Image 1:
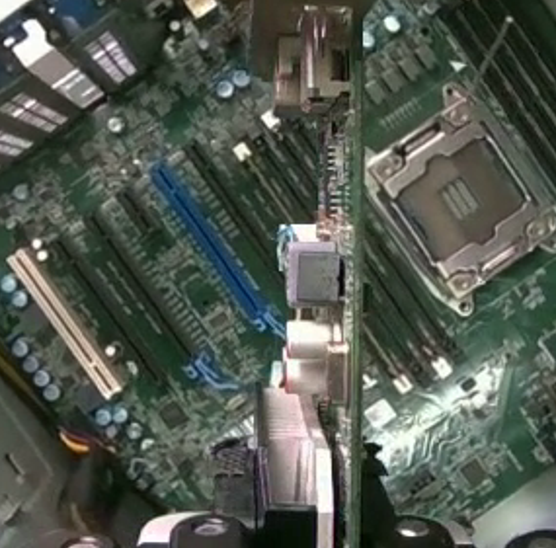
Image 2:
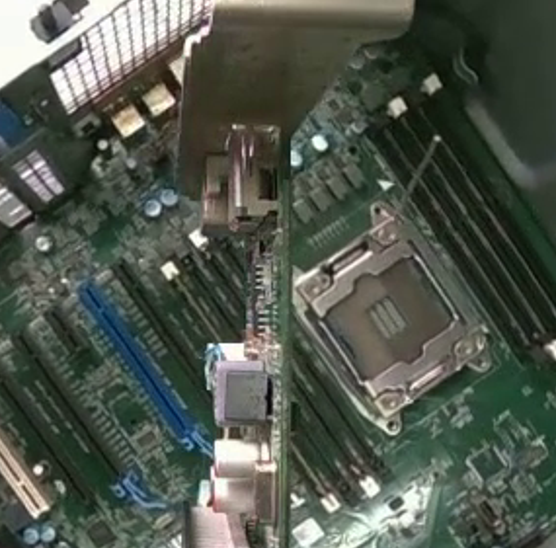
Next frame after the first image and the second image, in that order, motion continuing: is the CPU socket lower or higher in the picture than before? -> lower
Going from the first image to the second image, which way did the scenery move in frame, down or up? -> down
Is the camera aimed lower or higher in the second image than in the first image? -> higher
